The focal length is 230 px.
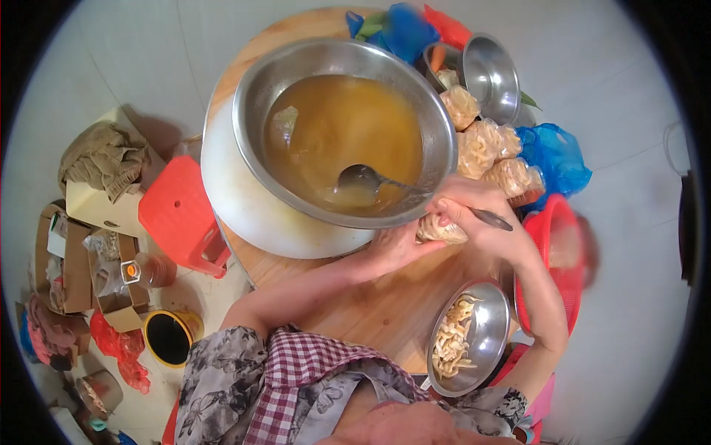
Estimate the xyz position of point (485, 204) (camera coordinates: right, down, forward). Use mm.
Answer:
(138, -23, 198)

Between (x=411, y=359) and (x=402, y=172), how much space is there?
39.8 cm

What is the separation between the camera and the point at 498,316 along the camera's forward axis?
17.98 inches

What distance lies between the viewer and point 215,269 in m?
0.834

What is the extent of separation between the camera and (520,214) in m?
0.602

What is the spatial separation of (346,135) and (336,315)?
1.088ft

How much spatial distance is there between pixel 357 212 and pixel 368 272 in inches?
4.00

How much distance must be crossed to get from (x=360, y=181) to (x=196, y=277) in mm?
1015

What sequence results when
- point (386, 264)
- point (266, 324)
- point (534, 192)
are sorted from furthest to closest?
point (534, 192), point (386, 264), point (266, 324)

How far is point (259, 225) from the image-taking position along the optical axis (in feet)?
1.176

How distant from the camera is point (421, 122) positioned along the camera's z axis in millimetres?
429

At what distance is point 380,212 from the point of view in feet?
1.246

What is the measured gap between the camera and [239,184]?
1.156 feet

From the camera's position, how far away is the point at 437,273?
0.479 meters

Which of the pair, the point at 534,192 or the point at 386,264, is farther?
the point at 534,192

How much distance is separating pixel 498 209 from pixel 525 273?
0.101m

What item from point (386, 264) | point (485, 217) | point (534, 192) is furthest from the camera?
point (534, 192)

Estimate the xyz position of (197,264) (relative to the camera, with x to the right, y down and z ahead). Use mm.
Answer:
(-501, 125, 636)

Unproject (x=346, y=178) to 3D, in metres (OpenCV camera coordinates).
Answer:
(-0.002, -0.077, 0.357)

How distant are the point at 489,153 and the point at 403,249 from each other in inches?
11.25

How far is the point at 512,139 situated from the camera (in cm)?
44.8

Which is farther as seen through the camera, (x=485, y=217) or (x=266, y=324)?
(x=266, y=324)
